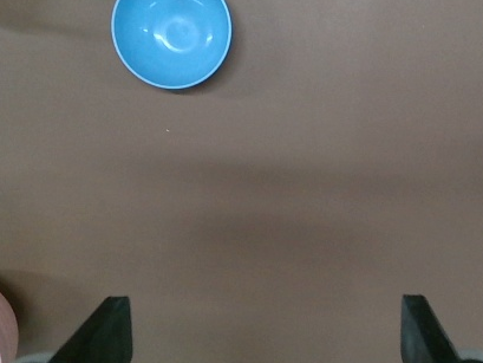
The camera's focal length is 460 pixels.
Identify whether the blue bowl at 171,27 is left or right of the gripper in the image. For the blue bowl at 171,27, it's left.
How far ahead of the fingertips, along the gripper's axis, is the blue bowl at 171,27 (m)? 0.399 m ahead.
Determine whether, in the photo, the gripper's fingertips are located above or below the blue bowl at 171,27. In the photo, the gripper's fingertips are below the blue bowl at 171,27.
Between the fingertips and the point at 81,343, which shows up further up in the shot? In the shot, the fingertips appear further up.
